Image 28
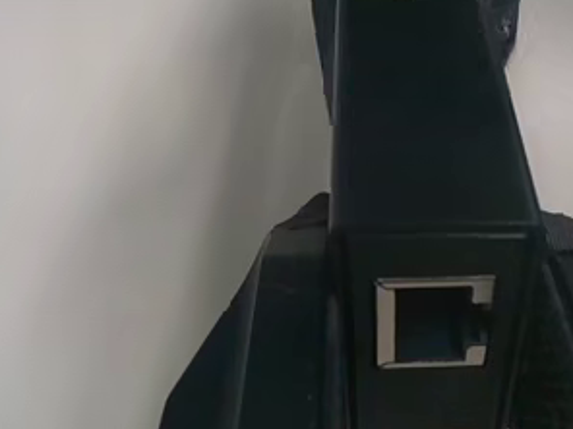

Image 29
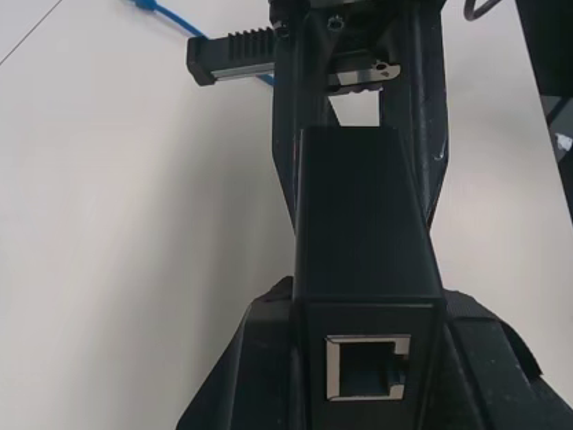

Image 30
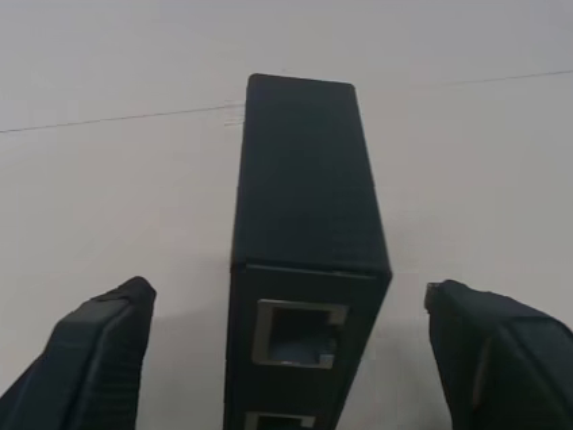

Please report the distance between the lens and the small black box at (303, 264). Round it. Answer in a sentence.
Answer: The range from the camera to the small black box at (303, 264) is 7 centimeters.
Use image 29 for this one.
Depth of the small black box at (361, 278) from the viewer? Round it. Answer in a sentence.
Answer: The small black box at (361, 278) lies at roughly 7 centimeters from the camera.
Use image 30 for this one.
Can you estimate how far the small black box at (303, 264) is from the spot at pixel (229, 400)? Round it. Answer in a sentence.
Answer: A string stretched from the spot at pixel (229, 400) to the small black box at (303, 264) would measure 3 centimeters.
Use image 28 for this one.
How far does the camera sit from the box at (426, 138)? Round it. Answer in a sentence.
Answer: The box at (426, 138) sits 8 centimeters from the camera.
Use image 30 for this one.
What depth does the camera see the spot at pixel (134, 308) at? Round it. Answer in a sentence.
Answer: The distance from the camera to the spot at pixel (134, 308) is 8 centimeters.
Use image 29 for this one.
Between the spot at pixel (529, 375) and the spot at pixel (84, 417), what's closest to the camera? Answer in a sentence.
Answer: Depth-wise, of the spot at pixel (529, 375) and the spot at pixel (84, 417), the nearer is the spot at pixel (529, 375).
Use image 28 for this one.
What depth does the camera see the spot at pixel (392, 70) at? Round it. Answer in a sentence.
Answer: Relative to the camera, the spot at pixel (392, 70) sits at a depth of 9 centimeters.
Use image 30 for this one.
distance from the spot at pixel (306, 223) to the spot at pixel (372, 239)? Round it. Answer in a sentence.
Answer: In the real scene, the spot at pixel (306, 223) and the spot at pixel (372, 239) are separated by 1 centimeter, point to point.
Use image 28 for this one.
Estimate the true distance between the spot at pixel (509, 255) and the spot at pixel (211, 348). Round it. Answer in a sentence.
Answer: The real-world distance between the spot at pixel (509, 255) and the spot at pixel (211, 348) is approximately 3 centimeters.
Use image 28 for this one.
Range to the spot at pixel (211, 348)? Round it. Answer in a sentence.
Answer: The depth of the spot at pixel (211, 348) is 7 centimeters.
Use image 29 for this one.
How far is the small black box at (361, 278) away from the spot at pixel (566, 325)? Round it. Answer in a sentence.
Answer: The small black box at (361, 278) and the spot at pixel (566, 325) are 21 centimeters apart.
